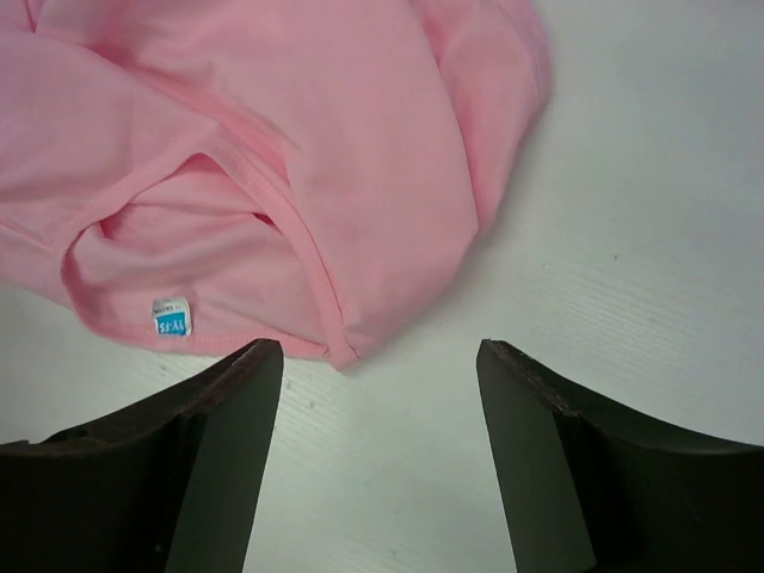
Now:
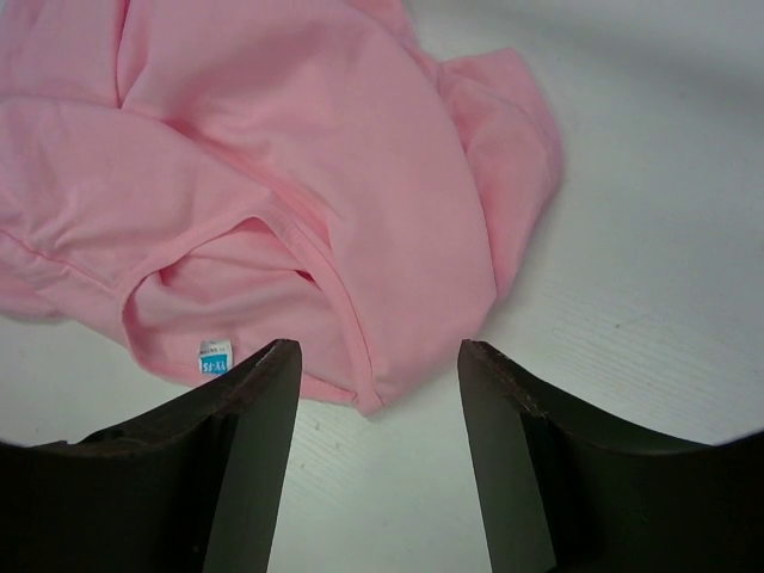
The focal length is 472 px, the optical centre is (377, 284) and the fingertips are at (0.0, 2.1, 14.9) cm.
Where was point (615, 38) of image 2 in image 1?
out of view
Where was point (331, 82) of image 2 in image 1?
out of view
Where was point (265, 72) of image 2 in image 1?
out of view
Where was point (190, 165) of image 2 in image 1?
[122, 97]
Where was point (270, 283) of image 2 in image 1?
[225, 229]
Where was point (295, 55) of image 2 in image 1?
out of view
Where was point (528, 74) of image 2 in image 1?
out of view
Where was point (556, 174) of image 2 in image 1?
[544, 85]
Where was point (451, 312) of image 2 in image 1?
[427, 249]
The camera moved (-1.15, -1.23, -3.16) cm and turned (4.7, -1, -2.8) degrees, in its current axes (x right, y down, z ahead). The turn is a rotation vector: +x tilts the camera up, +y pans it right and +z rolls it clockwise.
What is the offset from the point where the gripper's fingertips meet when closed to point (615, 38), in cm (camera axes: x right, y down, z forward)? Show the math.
In image 1: out of view, so can't triangulate
Depth by eye ≈ 28.4 cm
Right of the camera ≈ 14.5 cm
Down from the camera ≈ -15.0 cm
Offset = (right, down, depth) − fingertips = (14.5, -15.0, 28.4) − (0.0, 2.1, 14.9) = (14.5, -17.1, 13.5) cm
Between the fingers? no
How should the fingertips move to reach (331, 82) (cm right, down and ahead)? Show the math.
In image 1: out of view, so can't triangulate
Depth by eye ≈ 28.8 cm
Right of the camera = (x − centre x) × depth ÷ focal length = (331 − 377) × 28.8 ÷ 472 = -2.8 cm
Down from the camera = (y − centre y) × depth ÷ focal length = (82 − 284) × 28.8 ÷ 472 = -12.3 cm
Offset = (right, down, depth) − fingertips = (-2.8, -12.3, 28.8) − (0.0, 2.1, 14.9) = (-2.8, -14.4, 13.9) cm
Between the fingers? no
